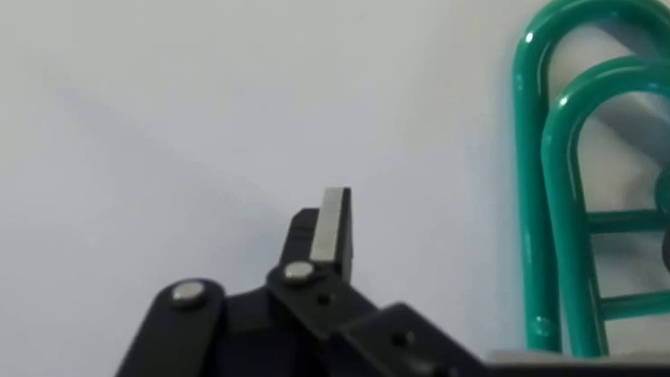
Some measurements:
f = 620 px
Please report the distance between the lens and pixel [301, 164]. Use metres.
0.177
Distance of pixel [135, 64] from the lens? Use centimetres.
18.1
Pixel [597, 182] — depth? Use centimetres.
16.4
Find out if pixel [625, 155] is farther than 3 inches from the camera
yes
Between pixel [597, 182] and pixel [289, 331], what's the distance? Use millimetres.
97
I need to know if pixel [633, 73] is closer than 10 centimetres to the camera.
no
